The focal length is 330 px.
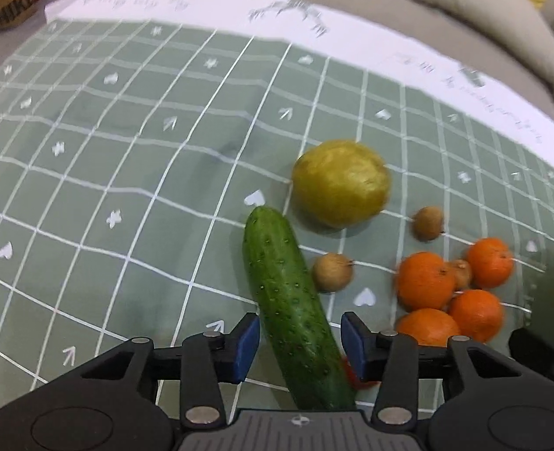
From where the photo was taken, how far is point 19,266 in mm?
194

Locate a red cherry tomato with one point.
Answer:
(358,381)

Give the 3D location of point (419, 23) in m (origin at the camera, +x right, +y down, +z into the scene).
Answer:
(0.245, -0.367, 0.462)

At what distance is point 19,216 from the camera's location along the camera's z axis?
0.21m

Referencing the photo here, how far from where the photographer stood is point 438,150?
0.31 m

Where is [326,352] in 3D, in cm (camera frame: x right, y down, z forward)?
(2.7, 7.0, 17.1)

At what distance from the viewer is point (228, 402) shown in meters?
0.18

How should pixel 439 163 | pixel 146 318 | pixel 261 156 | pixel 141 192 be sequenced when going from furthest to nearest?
pixel 439 163
pixel 261 156
pixel 141 192
pixel 146 318

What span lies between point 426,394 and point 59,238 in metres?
0.30

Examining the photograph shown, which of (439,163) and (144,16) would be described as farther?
(144,16)

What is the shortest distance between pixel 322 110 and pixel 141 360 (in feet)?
0.93

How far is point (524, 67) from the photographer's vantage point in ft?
1.63

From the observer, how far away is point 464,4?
0.46 meters

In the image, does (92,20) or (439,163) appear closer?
(439,163)

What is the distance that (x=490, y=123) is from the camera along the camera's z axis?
1.193 ft

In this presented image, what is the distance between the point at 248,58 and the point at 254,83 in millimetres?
49

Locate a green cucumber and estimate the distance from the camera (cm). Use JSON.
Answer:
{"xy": [285, 291], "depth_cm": 18.3}

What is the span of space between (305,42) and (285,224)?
279 millimetres

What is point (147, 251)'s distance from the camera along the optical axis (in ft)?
0.70
